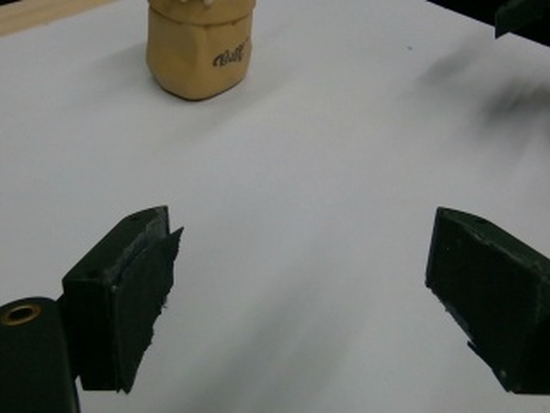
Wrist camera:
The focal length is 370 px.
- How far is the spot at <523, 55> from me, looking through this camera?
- I'd say 428mm.
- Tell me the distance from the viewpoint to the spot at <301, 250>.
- About 222mm.
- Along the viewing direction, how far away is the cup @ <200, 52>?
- 262mm or so.
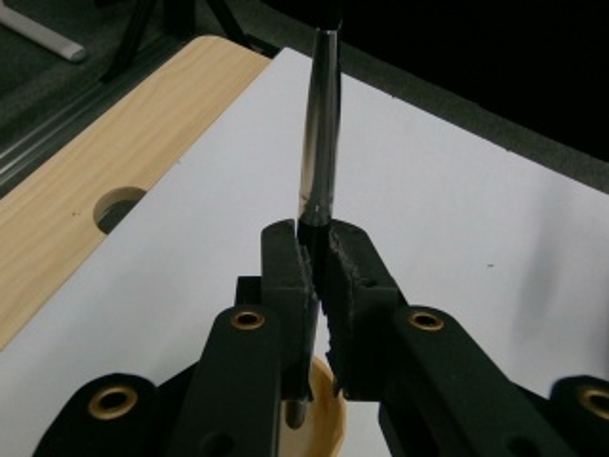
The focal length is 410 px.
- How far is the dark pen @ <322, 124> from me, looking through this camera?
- I'd say 93mm.
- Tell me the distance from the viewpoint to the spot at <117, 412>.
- About 53mm.
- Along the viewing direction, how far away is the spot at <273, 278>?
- 83mm or so.
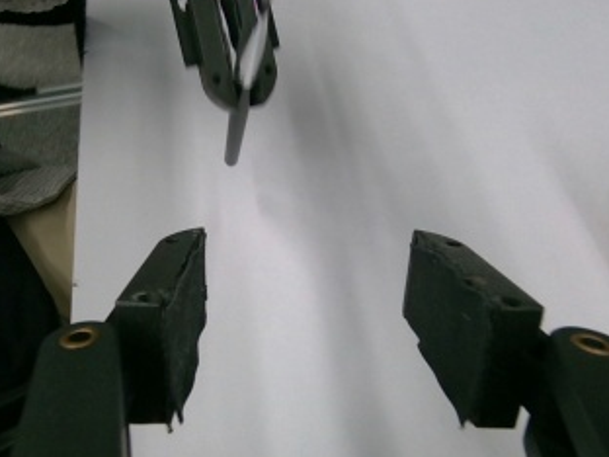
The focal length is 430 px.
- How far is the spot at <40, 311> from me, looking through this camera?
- I'd say 326mm.
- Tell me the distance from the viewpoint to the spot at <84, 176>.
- About 269mm.
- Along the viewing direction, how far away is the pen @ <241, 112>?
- 162mm or so.
